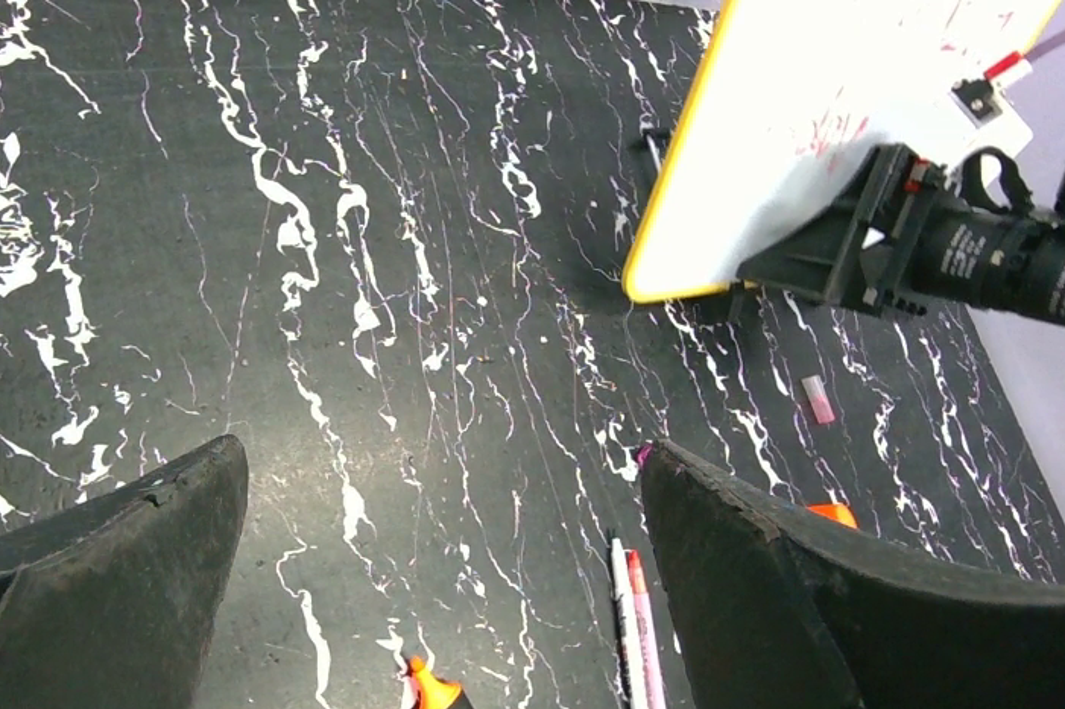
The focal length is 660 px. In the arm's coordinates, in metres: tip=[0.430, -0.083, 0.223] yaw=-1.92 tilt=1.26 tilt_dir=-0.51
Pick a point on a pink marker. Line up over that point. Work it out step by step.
Pink marker: at (655, 690)
Spot straight below the gripper: (263, 533)
Gap right in the picture ≈ 0.233 m
Gap up in the picture ≈ -0.080 m
Picture right, in the arm's axes = (cos(yaw), sin(yaw)) = (cos(-1.92), sin(-1.92)) = (-0.342, -0.940)
Picture up, in the arm's axes = (-sin(yaw), cos(yaw)) = (0.940, -0.342)
Move = gap right × picture right + gap up × picture up = 0.233 × (-0.342, -0.940) + (-0.080) × (0.940, -0.342) = (-0.155, -0.192) m
Target = tip + move = (0.430, -0.083) + (-0.155, -0.192) = (0.275, -0.275) m
Distance to move = √((-0.155)² + (-0.192)²) = 0.247 m
Lined up already (within 0.02 m)? 0.247 ≥ 0.02, so no
